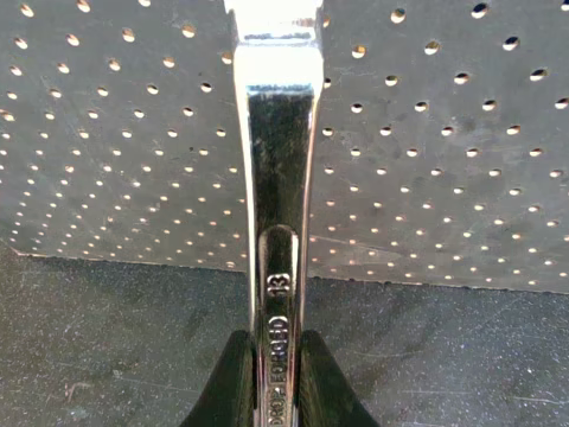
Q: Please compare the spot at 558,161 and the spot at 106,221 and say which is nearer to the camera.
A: the spot at 558,161
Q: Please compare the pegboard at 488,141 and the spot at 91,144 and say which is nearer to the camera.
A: the pegboard at 488,141
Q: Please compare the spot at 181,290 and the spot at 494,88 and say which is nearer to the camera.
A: the spot at 494,88
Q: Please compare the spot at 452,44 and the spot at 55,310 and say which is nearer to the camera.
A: the spot at 452,44
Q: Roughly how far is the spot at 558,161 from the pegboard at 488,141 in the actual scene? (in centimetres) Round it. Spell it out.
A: three centimetres
